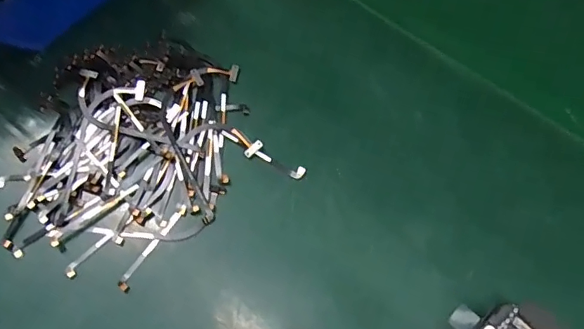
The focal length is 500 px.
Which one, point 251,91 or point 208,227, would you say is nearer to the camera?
point 208,227

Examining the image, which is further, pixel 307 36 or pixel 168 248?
pixel 307 36

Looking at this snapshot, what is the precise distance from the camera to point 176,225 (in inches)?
10.16

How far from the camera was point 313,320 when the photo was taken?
0.243 m

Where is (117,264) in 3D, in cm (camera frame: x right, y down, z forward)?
(-8.9, 5.1, 25.1)

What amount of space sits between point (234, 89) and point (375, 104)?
0.081 meters

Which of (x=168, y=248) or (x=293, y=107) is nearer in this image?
(x=168, y=248)

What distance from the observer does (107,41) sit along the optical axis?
0.304m

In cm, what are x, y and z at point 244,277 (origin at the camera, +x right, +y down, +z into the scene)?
(-2.4, 5.5, 24.7)

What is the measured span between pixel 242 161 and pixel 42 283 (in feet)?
0.389

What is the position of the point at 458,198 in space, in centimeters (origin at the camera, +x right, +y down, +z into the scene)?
(8.7, 1.8, 26.6)

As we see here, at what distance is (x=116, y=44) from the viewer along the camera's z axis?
0.303 meters

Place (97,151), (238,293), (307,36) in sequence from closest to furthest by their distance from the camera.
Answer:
(238,293) < (97,151) < (307,36)

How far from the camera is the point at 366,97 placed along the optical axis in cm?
28.6

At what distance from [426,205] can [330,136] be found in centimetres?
6.3

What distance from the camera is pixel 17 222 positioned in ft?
0.854

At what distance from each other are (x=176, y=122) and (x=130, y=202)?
51 millimetres

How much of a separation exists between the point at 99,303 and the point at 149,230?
0.042 m

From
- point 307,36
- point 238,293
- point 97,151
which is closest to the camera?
point 238,293

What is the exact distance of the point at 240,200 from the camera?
0.868ft

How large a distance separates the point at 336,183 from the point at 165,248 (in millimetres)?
95

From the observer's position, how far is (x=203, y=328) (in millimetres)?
239

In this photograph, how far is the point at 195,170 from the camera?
0.270m
